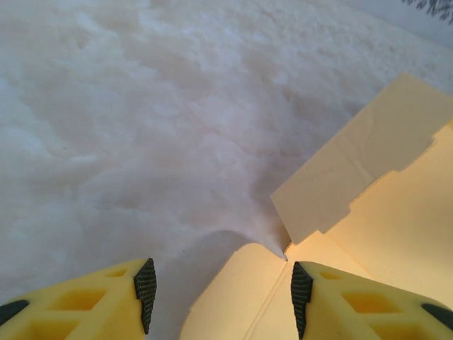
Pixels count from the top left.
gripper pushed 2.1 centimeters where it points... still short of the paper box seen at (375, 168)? yep
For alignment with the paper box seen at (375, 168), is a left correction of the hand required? nope
